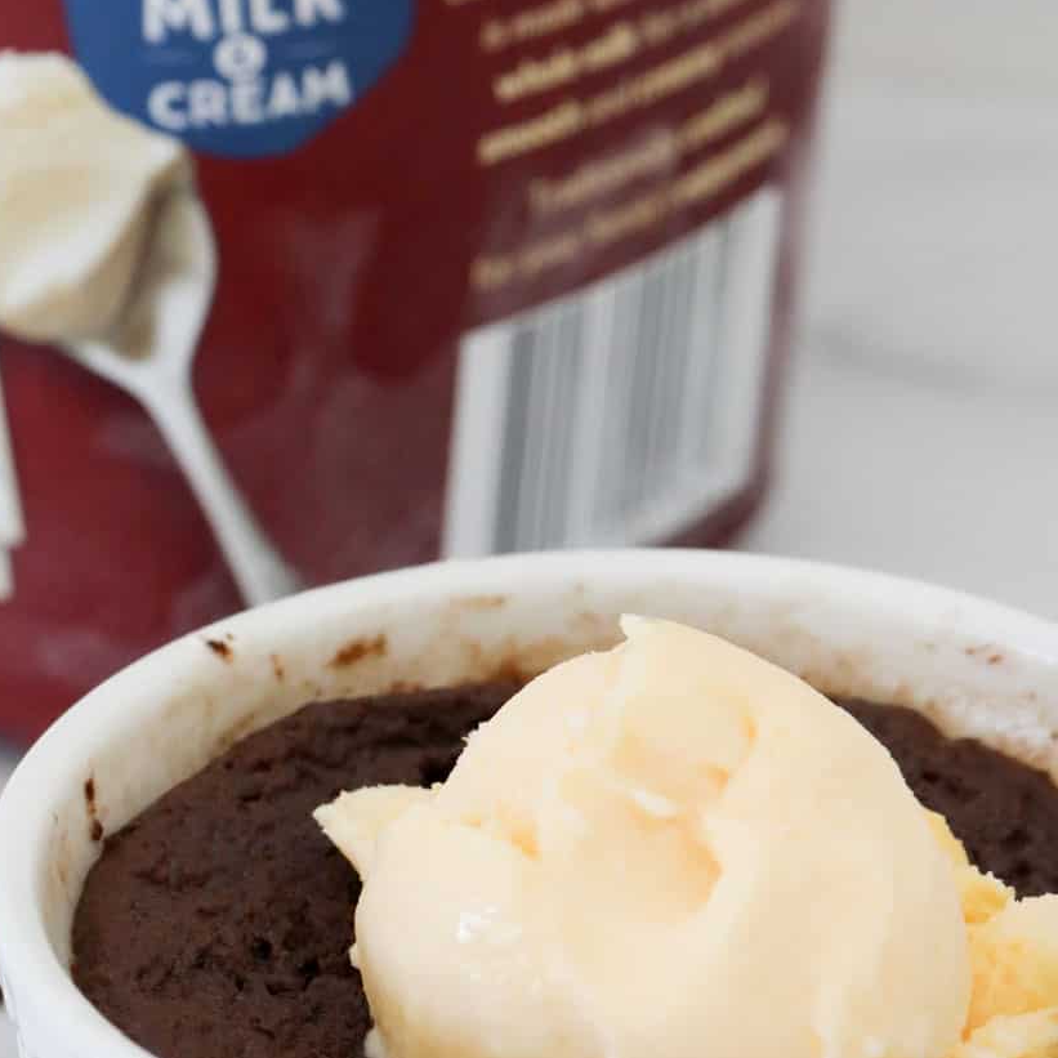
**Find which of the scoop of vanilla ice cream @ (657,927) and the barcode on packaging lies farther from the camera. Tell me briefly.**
I'd go with the barcode on packaging.

